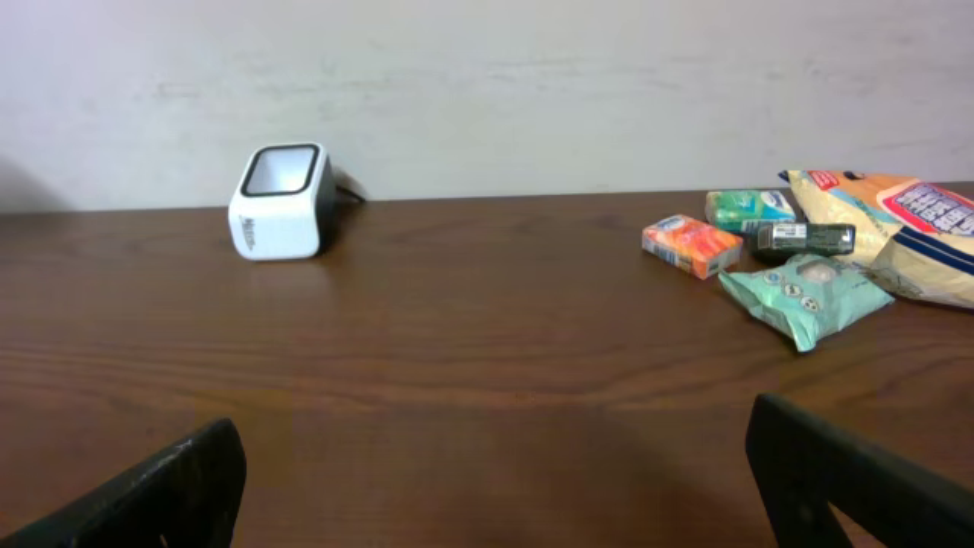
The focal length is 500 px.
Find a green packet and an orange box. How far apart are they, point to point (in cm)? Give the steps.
Green packet: pixel (810, 296), depth ≈ 35.3 cm
Orange box: pixel (694, 245), depth ≈ 42.7 cm
Offset across the image ≈ 6.6 cm
Depth offset = 42.7 − 35.3 = 7.4 cm
Total distance = √(offset across the image² + depth offset²) = √(6.6² + 7.4²) = 9.9 cm
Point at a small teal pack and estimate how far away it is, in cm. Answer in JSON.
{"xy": [741, 210], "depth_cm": 47.3}
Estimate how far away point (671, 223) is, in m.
0.463
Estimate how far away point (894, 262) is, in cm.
39.3
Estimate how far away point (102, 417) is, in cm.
33.4
